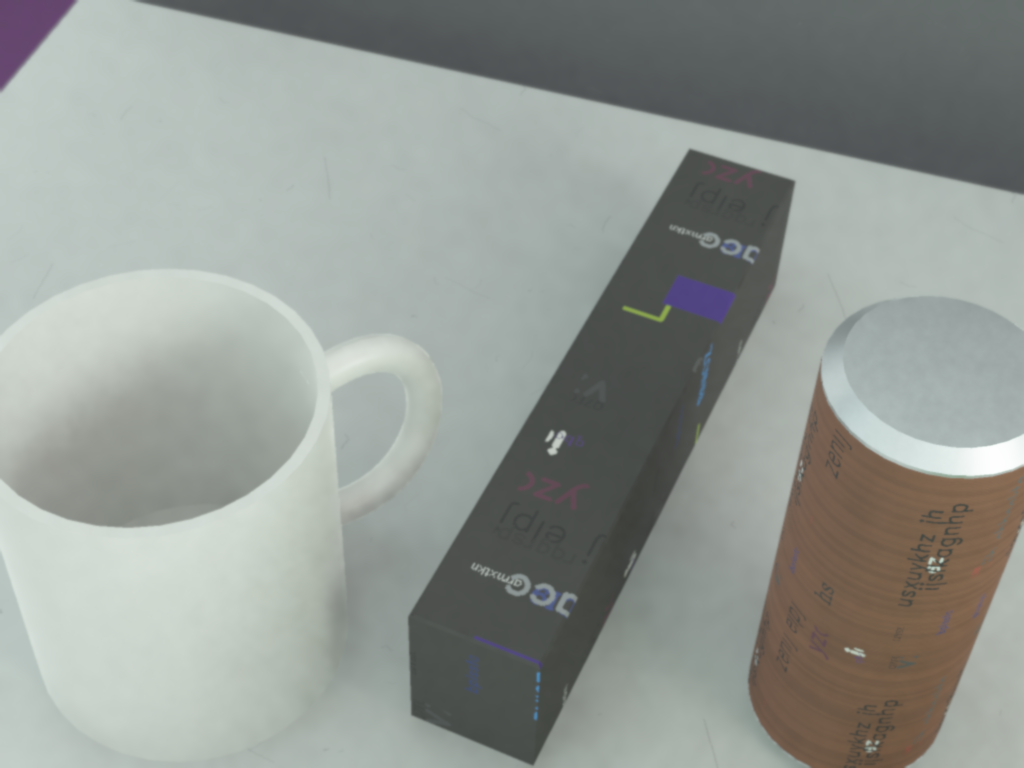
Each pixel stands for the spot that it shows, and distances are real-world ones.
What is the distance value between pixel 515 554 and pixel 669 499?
8.9 centimetres

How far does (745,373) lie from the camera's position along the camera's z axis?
55.2 centimetres

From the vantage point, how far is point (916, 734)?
0.438 meters

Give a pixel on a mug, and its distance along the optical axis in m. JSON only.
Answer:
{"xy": [173, 445], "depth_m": 0.484}

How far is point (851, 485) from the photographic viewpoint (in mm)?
373

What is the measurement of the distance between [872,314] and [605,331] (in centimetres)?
12.6

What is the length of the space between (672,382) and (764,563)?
2.47 inches

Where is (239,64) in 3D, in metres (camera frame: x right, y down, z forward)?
(-0.104, -0.122, 0.653)

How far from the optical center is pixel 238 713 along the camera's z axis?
1.451ft

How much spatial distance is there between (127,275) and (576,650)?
153 mm

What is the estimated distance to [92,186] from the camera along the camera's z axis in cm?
60.4

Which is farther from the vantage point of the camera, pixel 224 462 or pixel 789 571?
pixel 224 462

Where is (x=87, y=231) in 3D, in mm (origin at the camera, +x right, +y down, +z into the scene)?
(-146, -52, 589)

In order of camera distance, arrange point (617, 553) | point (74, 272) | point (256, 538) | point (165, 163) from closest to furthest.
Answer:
1. point (256, 538)
2. point (617, 553)
3. point (74, 272)
4. point (165, 163)

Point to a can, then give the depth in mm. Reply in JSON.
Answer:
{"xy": [892, 532], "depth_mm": 374}

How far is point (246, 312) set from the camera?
0.439 metres

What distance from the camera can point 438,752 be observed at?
456 mm

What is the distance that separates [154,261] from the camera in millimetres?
580
